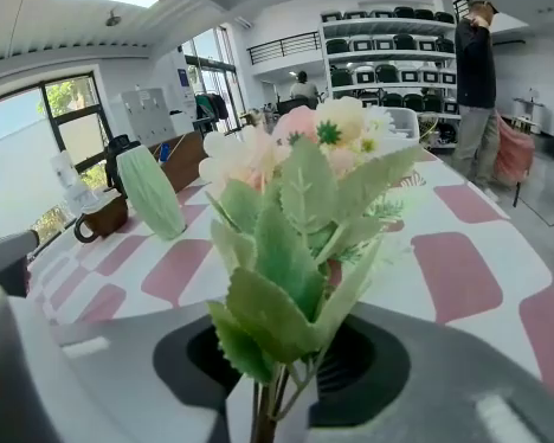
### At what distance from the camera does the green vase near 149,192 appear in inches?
7.3 in

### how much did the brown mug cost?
i can't tell what the mug cost from a photo.

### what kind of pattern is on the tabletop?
it has a wavy checkered pattern in pink and white.

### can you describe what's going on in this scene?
a gripper is holding a bunch of artificial-looking flowers with green leaves over a table with a checkered covering. there's a pale green vase and a brown mug on the table, and behind it is a bright room with shelves full of dark items and a couple of people.

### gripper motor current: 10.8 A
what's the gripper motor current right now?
10.8 A

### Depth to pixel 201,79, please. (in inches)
141.3 in

